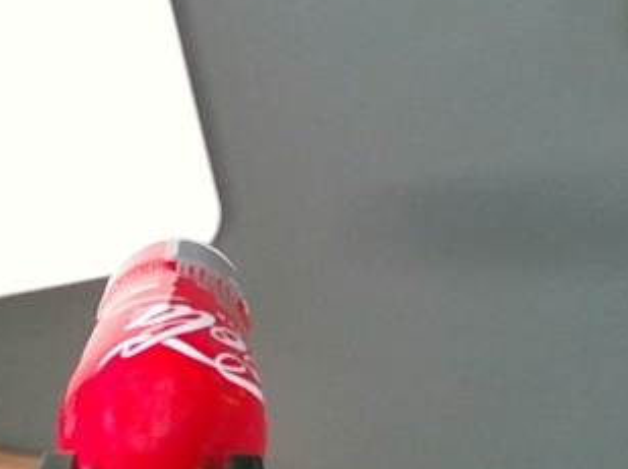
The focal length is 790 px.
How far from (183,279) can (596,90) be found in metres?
0.349

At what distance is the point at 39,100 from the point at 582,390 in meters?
0.397

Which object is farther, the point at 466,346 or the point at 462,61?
the point at 466,346

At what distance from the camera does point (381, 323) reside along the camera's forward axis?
0.520 metres

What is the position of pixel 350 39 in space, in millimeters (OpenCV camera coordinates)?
(20, -113, 460)

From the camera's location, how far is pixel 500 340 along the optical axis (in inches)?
20.92

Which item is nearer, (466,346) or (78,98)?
(78,98)

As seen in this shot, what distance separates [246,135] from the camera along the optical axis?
47.2 cm

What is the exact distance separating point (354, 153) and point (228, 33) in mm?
104

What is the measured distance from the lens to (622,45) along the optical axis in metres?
0.477

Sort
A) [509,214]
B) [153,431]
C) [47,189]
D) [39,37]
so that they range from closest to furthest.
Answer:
[153,431] < [39,37] < [47,189] < [509,214]

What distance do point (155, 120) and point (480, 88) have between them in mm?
192

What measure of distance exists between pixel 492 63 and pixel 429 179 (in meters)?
0.076

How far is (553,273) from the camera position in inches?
20.43

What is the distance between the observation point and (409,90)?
0.473 metres

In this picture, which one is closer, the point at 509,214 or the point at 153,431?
the point at 153,431

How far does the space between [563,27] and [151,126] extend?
244mm

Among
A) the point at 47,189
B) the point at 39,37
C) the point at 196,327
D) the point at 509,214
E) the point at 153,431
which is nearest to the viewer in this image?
the point at 153,431

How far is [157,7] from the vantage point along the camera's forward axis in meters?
0.441

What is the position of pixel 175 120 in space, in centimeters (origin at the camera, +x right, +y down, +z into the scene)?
(-8.3, -6.8, 46.2)

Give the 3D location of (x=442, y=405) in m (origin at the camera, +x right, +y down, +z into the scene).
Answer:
(0.083, 0.114, 0.543)

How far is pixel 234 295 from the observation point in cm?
22.9

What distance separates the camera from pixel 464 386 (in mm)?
540
